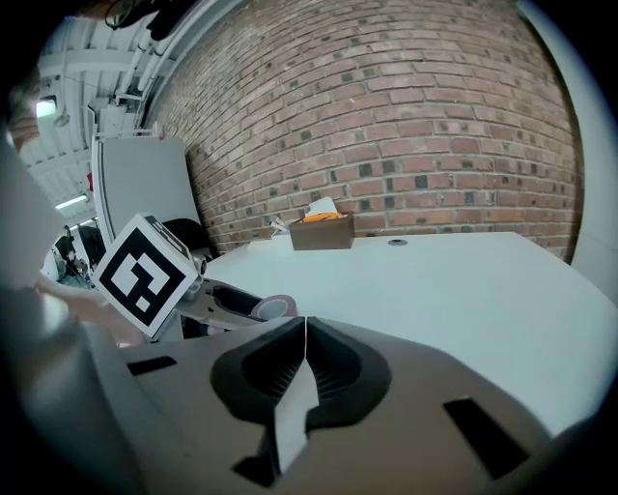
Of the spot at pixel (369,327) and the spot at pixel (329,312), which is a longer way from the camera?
the spot at pixel (329,312)

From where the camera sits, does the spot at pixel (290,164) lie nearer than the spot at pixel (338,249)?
no

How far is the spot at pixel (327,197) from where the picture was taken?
20.6 inches

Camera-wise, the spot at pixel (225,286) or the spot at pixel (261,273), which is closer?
the spot at pixel (225,286)

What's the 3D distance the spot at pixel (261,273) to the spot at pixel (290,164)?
16.7 inches

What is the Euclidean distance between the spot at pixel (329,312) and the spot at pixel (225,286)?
6.4 inches

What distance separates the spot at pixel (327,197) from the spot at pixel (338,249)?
8.1 inches

